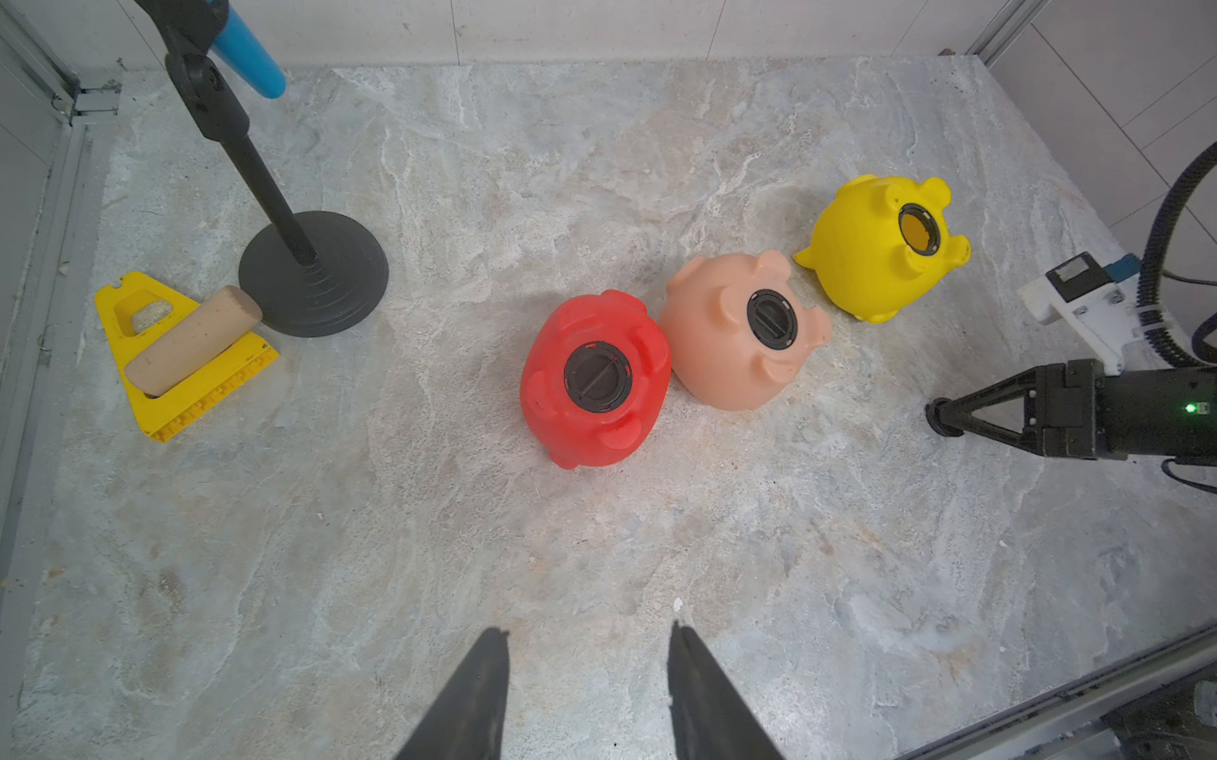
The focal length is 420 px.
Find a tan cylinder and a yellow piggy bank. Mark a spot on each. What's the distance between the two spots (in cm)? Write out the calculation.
Tan cylinder: pixel (225, 315), depth ≈ 29.6 cm
Yellow piggy bank: pixel (881, 251), depth ≈ 37.0 cm
Offset in the image plane ≈ 51.3 cm
Depth offset = 37.0 − 29.6 = 7.4 cm
Straight-line distance = √(offset in the image plane² + depth offset²) = √(51.3² + 7.4²) = 51.8 cm
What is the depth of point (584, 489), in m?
0.331
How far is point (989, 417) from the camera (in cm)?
40.5
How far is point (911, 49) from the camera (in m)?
0.617
